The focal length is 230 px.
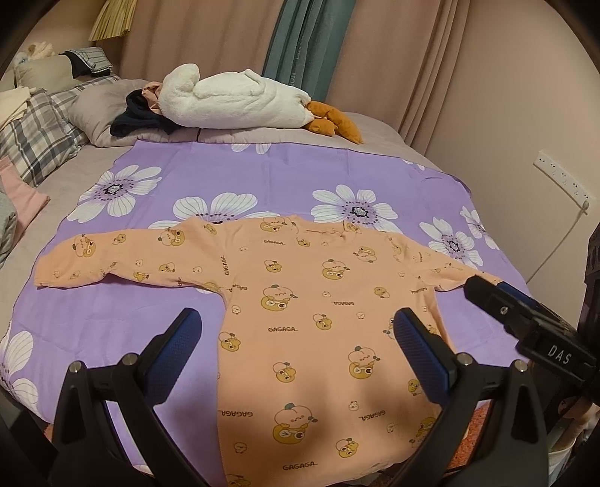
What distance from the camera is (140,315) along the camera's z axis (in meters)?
0.23

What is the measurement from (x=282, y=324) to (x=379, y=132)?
47.54 inches

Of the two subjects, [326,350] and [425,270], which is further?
[425,270]

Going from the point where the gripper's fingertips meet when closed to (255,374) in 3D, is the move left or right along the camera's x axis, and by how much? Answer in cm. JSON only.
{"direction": "left", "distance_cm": 4.8}

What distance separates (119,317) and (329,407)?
27.1 centimetres

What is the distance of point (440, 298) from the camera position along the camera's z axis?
36.9 cm

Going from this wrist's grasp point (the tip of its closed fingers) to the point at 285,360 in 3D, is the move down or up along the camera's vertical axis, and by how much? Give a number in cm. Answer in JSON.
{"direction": "down", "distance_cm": 9.3}

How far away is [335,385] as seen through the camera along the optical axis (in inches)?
8.72

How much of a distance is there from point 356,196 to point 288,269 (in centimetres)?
34.3

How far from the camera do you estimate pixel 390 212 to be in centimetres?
56.9

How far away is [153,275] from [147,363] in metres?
0.24

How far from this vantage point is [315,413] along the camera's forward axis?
0.636 feet

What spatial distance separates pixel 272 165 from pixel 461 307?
0.59 metres

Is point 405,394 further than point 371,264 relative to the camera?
No

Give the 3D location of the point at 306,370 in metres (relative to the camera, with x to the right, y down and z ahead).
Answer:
(0.007, 0.140, 0.230)

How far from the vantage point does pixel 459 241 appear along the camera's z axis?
557mm

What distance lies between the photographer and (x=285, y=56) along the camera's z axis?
3.297 ft

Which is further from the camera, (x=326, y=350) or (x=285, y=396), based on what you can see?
(x=326, y=350)

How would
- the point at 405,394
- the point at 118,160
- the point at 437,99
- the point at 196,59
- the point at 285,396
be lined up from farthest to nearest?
the point at 437,99, the point at 196,59, the point at 118,160, the point at 405,394, the point at 285,396

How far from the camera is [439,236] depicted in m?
0.55

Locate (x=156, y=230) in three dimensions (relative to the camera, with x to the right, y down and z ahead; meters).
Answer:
(-0.245, -0.025, 0.336)

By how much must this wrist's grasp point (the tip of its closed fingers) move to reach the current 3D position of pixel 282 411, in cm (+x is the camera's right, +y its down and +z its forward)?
(-1.8, 13.3, 5.7)

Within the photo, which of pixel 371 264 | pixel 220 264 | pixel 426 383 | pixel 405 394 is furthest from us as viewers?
pixel 371 264

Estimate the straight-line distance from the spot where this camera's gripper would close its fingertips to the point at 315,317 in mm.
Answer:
169

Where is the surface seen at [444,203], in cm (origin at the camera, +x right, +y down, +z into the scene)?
(52.5, -15.1, 71.3)

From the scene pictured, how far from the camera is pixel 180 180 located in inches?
18.45

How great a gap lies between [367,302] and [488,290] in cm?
22.6
